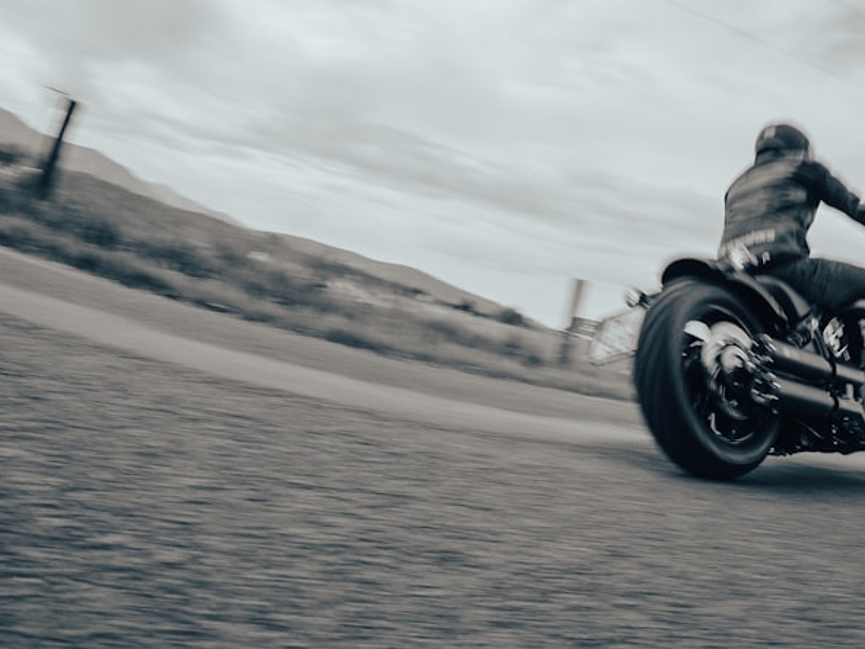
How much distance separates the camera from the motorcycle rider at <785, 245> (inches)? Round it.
161
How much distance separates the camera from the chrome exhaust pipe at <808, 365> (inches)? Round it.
160
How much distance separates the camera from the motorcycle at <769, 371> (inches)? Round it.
153
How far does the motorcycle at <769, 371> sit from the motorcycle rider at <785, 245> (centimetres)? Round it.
56
